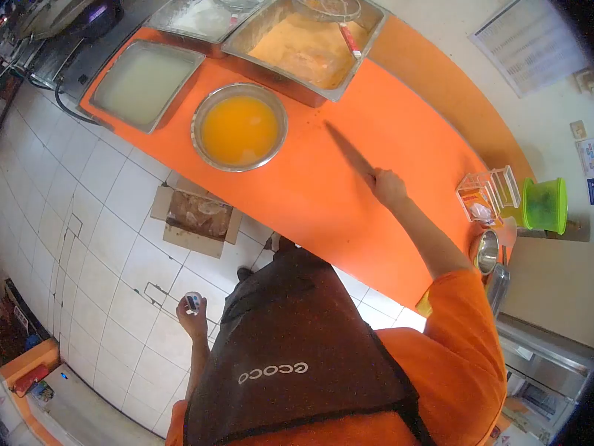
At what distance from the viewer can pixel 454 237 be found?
30.20 inches

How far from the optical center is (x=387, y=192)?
0.512 meters

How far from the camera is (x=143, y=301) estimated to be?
4.442 feet

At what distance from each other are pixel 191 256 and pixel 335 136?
3.960ft

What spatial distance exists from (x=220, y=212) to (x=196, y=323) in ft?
2.519

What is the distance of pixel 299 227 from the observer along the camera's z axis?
62.3cm

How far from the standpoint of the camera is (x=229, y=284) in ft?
4.706

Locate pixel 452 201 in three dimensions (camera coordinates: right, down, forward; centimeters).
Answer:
(61.2, -8.3, 73.6)

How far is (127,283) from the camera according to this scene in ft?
4.353

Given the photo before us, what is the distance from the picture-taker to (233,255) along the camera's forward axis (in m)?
1.407

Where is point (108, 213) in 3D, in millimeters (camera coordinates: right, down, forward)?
(-1367, -72, 1248)

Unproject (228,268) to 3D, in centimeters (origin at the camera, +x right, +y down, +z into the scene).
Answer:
(-43.9, 29.7, 141.1)

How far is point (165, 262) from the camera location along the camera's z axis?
4.418 feet

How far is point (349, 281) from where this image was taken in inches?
25.11
